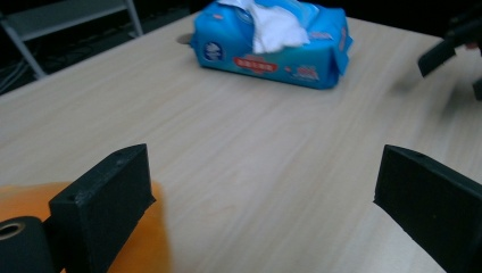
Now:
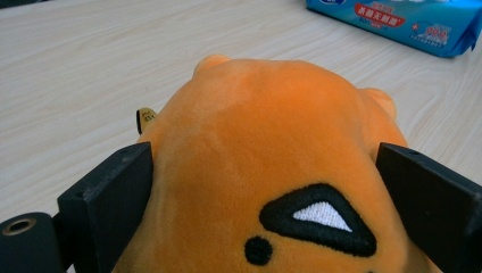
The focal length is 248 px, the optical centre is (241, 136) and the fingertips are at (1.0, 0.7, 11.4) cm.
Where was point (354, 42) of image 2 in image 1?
[244, 89]
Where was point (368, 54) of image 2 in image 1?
[256, 98]
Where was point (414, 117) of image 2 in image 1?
[283, 163]
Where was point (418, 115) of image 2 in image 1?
[287, 160]
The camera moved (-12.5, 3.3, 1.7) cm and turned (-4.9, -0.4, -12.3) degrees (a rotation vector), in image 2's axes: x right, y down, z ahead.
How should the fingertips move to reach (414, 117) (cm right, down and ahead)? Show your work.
Match in image 1: (283, 163)
Lens distortion: small
With the camera's turn undone = (283, 163) rotated by (4.9, 0.4, 12.3) degrees = (280, 150)
Disparity in x = 280 - 414 = -134 px
Pixels from centre = 280 - 241 = 39 px
Depth = (focal length * move right - pixels from centre * move ahead) / disparity = (248 * (-12.5) - 39 * 1.7) / (-134) = (-3100 - 66.3) / (-134) = -3166.3 / (-134) = 23.6 cm
Right of the camera: about 16.7 cm
Down from the camera: about -1.8 cm
From the fingertips = (right, down, depth) - fingertips = (16.7, -1.8, 23.6) - (1.0, 0.7, 11.4) = (15.7, -2.5, 12.2) cm
Between the fingers? no
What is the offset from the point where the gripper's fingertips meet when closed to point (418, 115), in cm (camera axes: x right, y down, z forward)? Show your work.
Match in image 1: (287, 160)
Lens distortion: small
With the camera's turn undone = (287, 160) rotated by (4.9, 0.4, 12.3) degrees = (285, 148)
Disparity in x = 285 - 418 = -133 px
Pixels from centre = 285 - 241 = 44 px
Depth = (focal length * move right - pixels from centre * move ahead) / disparity = (248 * (-12.5) - 44 * 1.7) / (-133) = (-3100 - 74.8) / (-133) = -3174.8 / (-133) = 23.9 cm
Right of the camera: about 17.4 cm
Down from the camera: about -2.1 cm
From the fingertips = (right, down, depth) - fingertips = (17.4, -2.1, 23.9) - (1.0, 0.7, 11.4) = (16.4, -2.8, 12.5) cm
Between the fingers? no
